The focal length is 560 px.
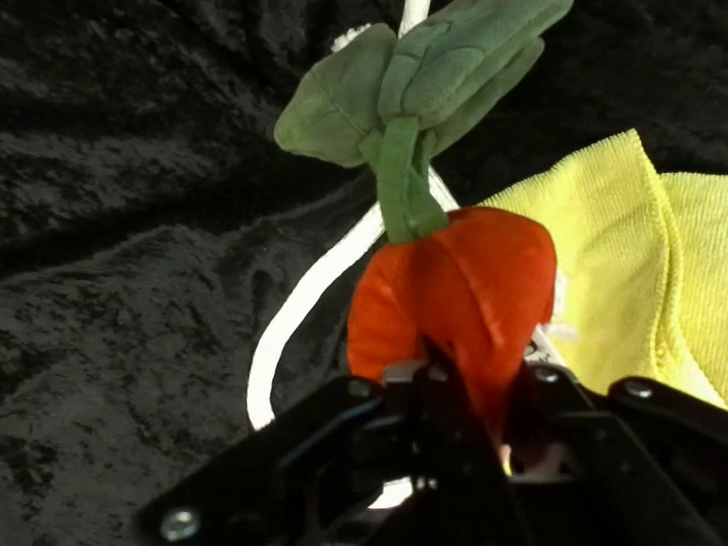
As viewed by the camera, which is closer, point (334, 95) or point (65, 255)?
point (334, 95)

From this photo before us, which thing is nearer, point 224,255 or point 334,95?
point 334,95

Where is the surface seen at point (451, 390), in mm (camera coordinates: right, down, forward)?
(19, 26, 121)

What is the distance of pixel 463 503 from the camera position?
80 mm

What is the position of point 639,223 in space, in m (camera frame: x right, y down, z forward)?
(0.121, -0.022, 0.245)

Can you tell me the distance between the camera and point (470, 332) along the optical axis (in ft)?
0.44

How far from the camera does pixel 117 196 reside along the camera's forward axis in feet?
1.06

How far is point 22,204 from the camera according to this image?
0.34 metres

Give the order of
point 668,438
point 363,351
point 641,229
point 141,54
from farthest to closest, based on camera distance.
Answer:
point 141,54 → point 641,229 → point 363,351 → point 668,438

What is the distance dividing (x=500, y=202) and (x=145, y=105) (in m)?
0.20

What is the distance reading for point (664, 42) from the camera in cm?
25.0

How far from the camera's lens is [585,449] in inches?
3.73

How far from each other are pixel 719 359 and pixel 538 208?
0.10 meters

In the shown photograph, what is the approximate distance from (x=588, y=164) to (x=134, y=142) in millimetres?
240

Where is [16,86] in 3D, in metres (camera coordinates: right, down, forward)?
(-0.199, -0.107, 0.318)

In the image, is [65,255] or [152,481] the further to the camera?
[152,481]

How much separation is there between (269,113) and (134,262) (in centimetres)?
12.4

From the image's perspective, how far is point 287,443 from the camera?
0.10m

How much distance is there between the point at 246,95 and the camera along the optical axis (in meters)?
0.29

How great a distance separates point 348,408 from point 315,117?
9.7cm

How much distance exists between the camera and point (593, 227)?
25.7 centimetres

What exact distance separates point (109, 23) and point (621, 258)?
11.21 inches

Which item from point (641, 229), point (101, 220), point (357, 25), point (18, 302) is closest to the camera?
point (641, 229)
